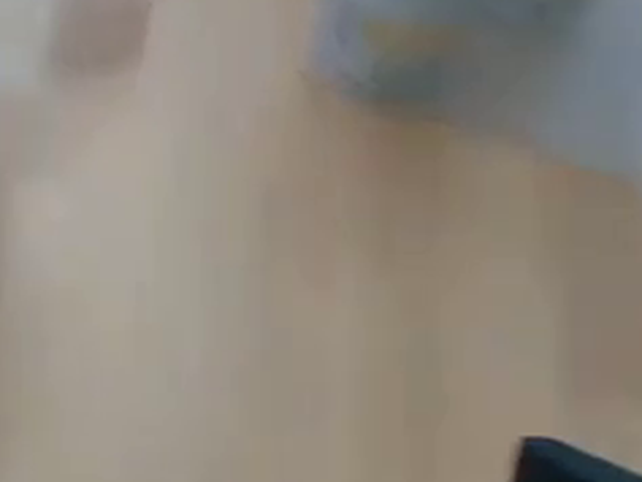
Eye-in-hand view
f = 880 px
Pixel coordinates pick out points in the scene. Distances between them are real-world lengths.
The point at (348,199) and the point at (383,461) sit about 0.120 metres from each other.
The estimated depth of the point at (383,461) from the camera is 0.341 metres.
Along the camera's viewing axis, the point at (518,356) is 0.377 metres out.
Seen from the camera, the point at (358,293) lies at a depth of 0.379 metres.
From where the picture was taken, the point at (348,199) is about 0.403 metres away.
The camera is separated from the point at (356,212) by 0.399 metres.
